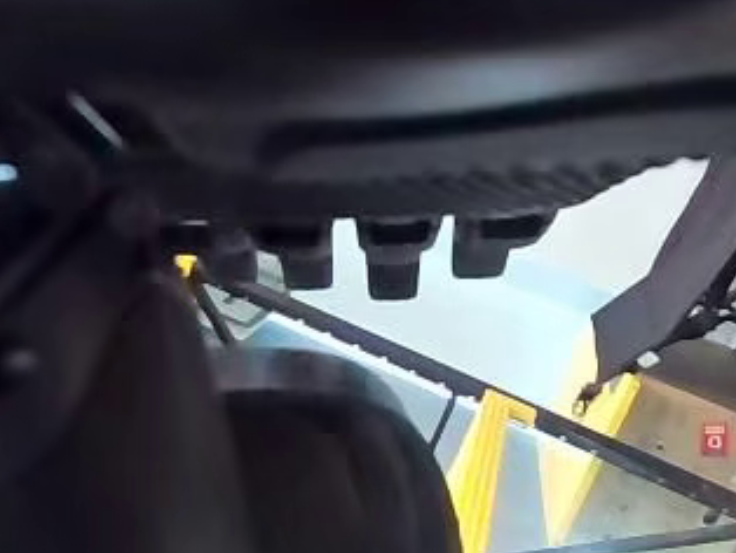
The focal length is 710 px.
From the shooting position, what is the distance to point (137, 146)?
0.201 ft

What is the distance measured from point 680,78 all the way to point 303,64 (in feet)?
0.098

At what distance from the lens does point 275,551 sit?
0.323 feet

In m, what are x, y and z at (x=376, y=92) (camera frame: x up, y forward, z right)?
(0.015, 0.059, 0.000)

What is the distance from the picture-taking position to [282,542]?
0.099 metres

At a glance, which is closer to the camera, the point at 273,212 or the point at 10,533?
the point at 10,533

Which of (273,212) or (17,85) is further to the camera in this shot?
(273,212)

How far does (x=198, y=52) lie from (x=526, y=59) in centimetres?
2.5

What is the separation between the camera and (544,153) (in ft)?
0.218

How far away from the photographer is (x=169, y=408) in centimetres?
6.4

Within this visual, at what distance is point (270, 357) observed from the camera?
0.109 m

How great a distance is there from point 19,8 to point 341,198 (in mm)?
34

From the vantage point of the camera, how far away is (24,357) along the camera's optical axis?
0.052 meters

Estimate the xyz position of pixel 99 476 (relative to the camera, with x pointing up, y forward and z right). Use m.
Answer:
(-0.017, 0.057, -0.023)

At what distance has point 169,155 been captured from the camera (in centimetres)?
6.3

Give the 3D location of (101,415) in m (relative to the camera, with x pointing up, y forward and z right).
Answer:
(-0.012, 0.057, -0.022)

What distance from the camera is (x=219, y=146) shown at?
0.205 ft

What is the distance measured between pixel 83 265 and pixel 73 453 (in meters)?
0.015

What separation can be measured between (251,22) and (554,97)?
0.025 metres

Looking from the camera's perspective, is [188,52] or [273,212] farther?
[273,212]

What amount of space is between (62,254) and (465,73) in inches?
1.39
